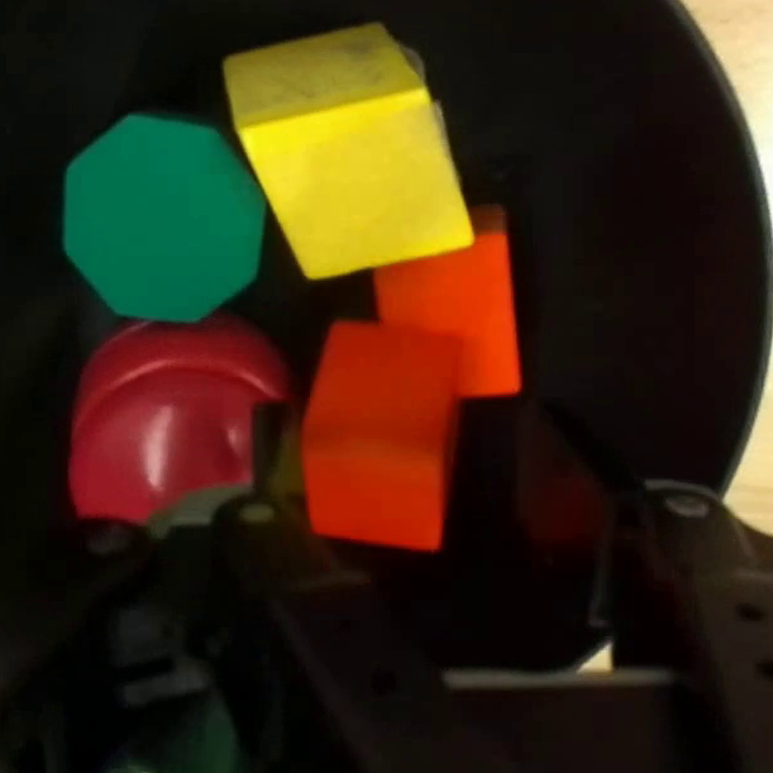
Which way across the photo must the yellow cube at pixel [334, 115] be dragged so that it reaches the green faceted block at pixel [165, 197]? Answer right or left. Left
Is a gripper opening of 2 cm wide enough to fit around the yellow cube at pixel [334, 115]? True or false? False
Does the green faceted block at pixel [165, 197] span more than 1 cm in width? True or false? True
